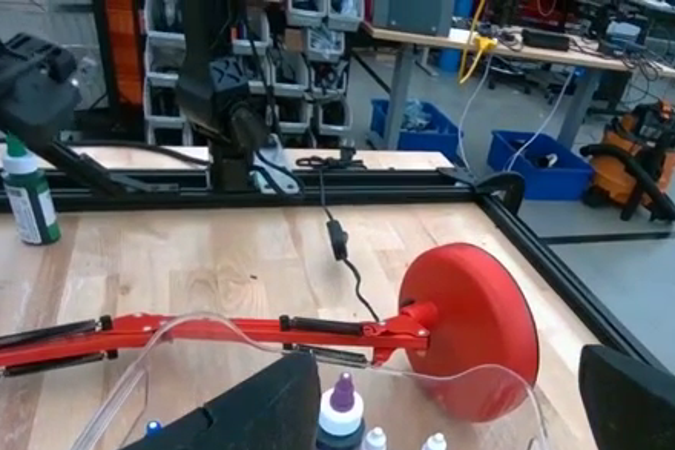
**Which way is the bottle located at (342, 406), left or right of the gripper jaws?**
left

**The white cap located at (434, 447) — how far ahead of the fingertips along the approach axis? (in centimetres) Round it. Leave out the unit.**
20

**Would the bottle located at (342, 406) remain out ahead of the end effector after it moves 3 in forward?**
yes

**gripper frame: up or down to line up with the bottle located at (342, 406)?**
down

